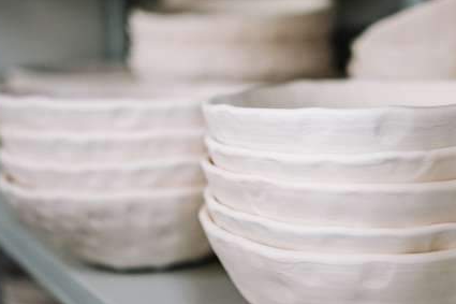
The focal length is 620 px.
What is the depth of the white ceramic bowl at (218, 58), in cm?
81.7
